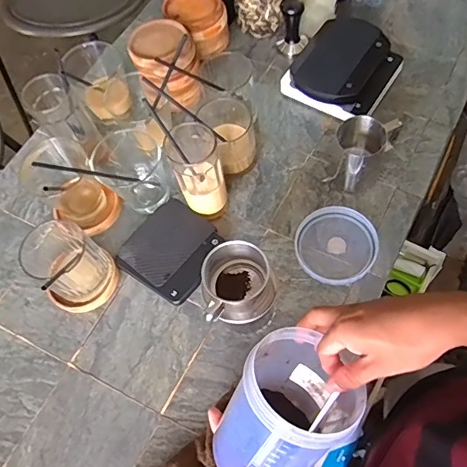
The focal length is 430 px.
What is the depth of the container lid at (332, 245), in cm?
63.7
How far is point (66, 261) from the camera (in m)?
0.552
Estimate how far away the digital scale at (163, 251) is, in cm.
64.0
